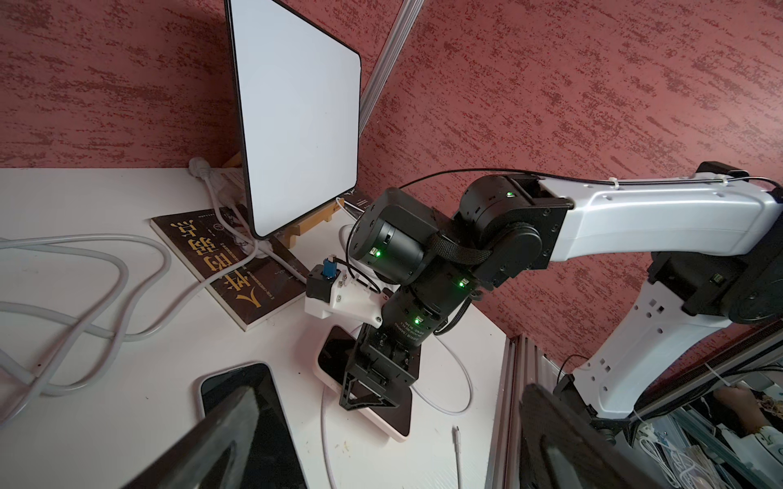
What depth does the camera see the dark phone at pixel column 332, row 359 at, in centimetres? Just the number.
33.4

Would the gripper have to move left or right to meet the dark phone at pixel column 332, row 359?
left

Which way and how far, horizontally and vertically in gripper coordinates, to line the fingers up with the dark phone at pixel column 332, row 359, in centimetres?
left: 6.8; down: 18.1

